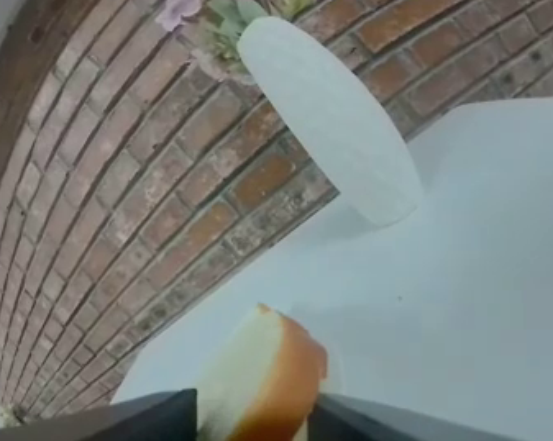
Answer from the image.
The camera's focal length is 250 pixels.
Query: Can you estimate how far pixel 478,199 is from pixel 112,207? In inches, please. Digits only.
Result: 20.2
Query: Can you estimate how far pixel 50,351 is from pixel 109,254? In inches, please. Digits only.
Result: 20.1
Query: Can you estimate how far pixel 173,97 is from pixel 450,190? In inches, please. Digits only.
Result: 15.1
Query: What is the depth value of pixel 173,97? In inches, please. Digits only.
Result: 14.2
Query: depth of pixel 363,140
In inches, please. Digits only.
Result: 7.6
